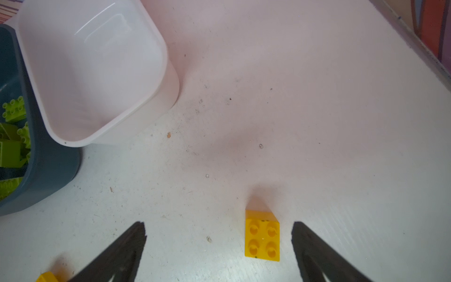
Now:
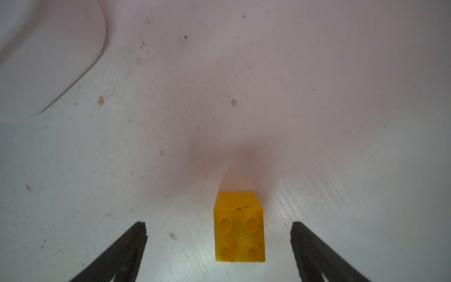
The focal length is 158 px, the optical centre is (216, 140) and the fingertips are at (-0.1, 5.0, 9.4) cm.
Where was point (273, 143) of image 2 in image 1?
[289, 178]
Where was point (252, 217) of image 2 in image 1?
[272, 228]
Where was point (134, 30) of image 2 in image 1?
[196, 91]
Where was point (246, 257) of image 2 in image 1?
[266, 255]
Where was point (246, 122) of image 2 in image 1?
[269, 161]
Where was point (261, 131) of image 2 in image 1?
[280, 168]
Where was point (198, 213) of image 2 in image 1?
[229, 224]
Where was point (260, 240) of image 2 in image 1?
[277, 244]
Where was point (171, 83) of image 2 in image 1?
[218, 128]
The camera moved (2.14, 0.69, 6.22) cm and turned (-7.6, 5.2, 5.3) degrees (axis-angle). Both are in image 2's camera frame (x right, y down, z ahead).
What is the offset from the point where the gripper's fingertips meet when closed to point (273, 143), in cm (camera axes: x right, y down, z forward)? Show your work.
Same point in image 1: (289, 178)
Lens distortion: small
With the camera's turn undone = (289, 178) rotated by (7.6, -5.2, -5.3) degrees = (273, 150)
Shift in y = 150 - 143 = 7 px, too small to triangulate
Estimated depth: about 13.6 cm
Right of the camera = (x - centre x) * depth / focal length = (273 - 216) * 13.6 / 158 = 4.9 cm
Down from the camera = (y - centre y) * depth / focal length = (143 - 140) * 13.6 / 158 = 0.3 cm
From the fingertips = (right, down, depth) - fingertips = (4.9, 0.3, 13.6) - (-0.1, 5.0, 9.4) = (5.0, -4.7, 4.2) cm
Between the fingers? no
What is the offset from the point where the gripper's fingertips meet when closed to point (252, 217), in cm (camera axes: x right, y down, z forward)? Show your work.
Same point in image 1: (272, 228)
Lens distortion: small, but non-square pixels can throw off triangulation
Estimated depth: about 9.7 cm
Right of the camera: about 2.2 cm
Down from the camera: about 4.4 cm
From the fingertips = (right, down, depth) - fingertips = (2.2, 4.4, 9.7) - (-0.1, 5.0, 9.4) = (2.3, -0.6, 0.3) cm
Between the fingers? maybe
